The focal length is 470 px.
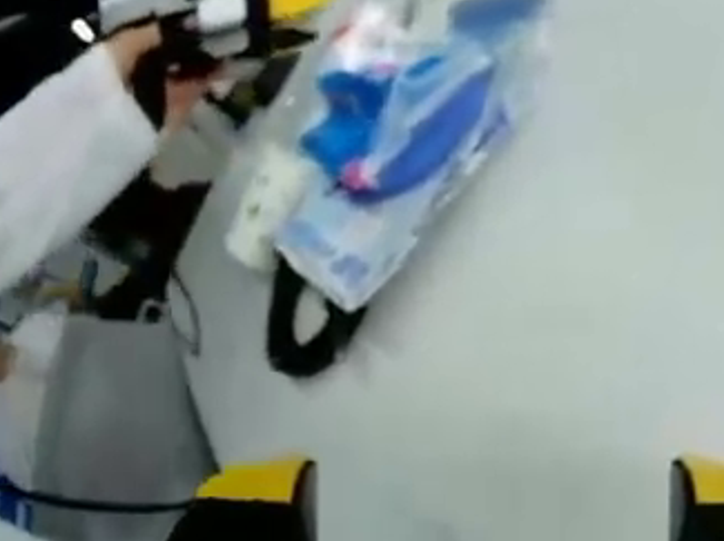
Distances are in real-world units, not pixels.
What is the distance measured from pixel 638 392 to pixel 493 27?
22.7cm

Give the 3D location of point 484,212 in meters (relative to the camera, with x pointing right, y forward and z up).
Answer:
(0.058, 0.219, 0.028)

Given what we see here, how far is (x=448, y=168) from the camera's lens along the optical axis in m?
0.222

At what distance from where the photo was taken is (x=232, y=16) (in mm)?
278

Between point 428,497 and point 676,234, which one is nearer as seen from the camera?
point 676,234

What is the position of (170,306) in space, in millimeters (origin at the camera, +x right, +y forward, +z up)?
(-283, 650, -52)

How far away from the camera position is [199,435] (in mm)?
417

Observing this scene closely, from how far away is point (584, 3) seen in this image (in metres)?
0.219

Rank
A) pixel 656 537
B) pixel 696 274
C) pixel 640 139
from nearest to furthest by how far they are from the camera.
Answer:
pixel 656 537 < pixel 696 274 < pixel 640 139

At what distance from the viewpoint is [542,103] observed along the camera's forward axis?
216mm

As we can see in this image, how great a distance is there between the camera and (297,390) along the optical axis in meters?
0.290

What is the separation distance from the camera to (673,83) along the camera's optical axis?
0.156 metres

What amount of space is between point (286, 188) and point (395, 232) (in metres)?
0.112

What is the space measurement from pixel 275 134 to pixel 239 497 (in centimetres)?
50.4

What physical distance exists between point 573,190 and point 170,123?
31.6 cm

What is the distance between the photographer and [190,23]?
279 mm

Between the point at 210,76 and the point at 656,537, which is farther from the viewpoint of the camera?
the point at 210,76

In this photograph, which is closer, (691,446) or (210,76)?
(691,446)

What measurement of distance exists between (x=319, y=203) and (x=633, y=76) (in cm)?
19.2

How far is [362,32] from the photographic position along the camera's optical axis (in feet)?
1.119

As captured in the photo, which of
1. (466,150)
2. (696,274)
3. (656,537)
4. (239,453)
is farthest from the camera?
(239,453)

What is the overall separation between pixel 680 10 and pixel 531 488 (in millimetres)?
227

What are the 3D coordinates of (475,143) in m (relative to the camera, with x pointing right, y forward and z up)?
(0.053, 0.215, 0.061)
